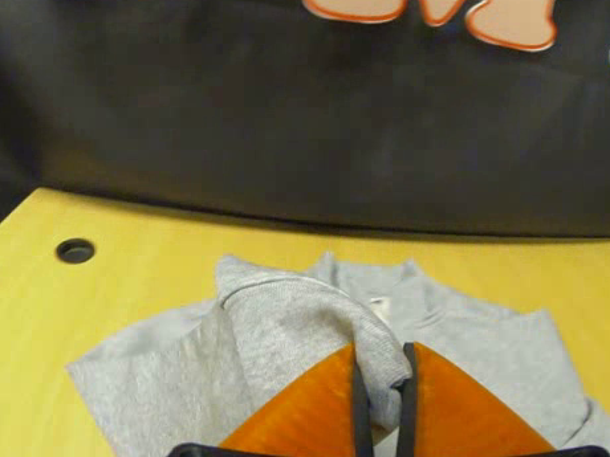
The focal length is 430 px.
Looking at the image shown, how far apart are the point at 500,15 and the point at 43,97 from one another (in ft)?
1.932

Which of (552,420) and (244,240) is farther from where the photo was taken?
(244,240)

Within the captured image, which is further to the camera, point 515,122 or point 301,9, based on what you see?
point 515,122

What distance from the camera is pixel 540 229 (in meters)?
0.590

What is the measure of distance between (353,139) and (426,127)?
0.303 feet

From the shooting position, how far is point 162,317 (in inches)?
15.73

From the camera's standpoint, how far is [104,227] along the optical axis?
53.5 centimetres

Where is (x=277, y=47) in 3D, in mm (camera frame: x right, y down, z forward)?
(-37, -223, 428)

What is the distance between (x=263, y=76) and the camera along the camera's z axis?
451 millimetres

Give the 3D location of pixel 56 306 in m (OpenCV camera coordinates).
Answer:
(-0.273, 0.104, 0.399)

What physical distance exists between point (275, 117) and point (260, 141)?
0.131 ft

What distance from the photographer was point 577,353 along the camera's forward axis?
41.2 cm

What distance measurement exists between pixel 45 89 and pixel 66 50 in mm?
69

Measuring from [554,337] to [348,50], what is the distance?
1.447 ft

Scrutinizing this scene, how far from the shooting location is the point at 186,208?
59.4 centimetres

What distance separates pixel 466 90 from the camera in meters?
0.456

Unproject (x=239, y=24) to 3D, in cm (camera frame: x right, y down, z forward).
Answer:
(-8.1, -24.5, 41.0)

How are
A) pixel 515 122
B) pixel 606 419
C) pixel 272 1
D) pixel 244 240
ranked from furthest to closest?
1. pixel 244 240
2. pixel 515 122
3. pixel 272 1
4. pixel 606 419

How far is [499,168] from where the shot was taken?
0.521 metres

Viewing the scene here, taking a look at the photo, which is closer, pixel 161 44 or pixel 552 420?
pixel 552 420

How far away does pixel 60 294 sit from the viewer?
0.416 metres

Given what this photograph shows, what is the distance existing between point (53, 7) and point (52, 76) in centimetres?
10.0

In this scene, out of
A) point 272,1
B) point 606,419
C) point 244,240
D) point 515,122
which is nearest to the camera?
point 606,419
